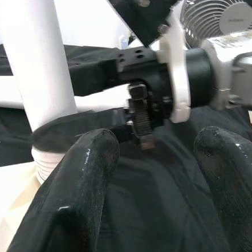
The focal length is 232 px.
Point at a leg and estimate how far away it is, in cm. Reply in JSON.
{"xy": [34, 63], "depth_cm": 15.5}
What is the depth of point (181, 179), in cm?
22.7
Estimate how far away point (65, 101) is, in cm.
17.2
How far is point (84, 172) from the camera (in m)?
0.064
